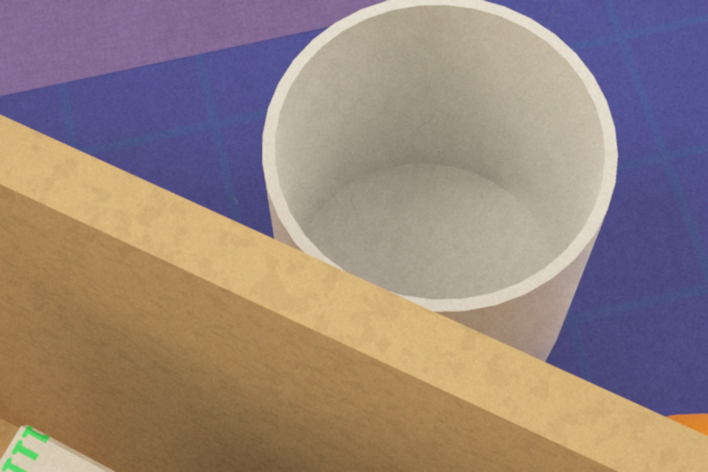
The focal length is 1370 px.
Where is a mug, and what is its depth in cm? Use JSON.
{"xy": [445, 162], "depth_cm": 43.0}
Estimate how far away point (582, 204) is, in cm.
36.7
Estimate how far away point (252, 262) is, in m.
0.19
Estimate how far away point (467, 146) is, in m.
0.42
